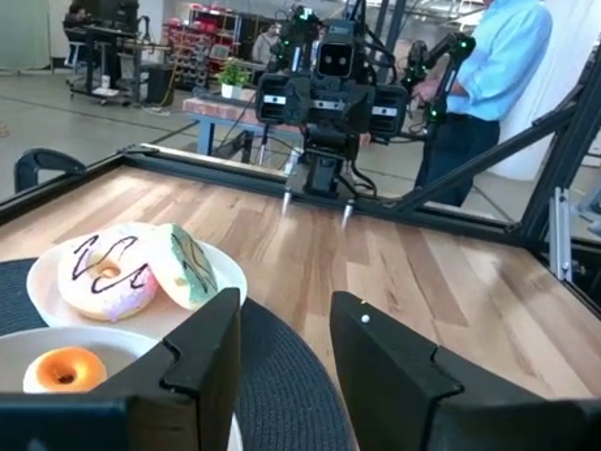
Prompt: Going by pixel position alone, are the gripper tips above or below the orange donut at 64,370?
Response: above

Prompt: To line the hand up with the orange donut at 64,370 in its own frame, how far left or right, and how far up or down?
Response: left: 5.3 inches; down: 4.6 inches

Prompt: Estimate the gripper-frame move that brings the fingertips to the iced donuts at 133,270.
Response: left: 4.6 inches; down: 3.7 inches; forward: 9.3 inches

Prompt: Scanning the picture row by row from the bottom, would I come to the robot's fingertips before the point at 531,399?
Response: no

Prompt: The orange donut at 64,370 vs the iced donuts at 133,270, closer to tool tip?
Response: the orange donut

